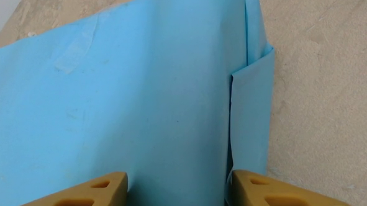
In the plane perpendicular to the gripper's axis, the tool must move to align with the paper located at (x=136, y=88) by 1.9 cm to the left and 2.6 cm up.
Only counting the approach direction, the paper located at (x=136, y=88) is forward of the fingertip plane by 2.9 cm.
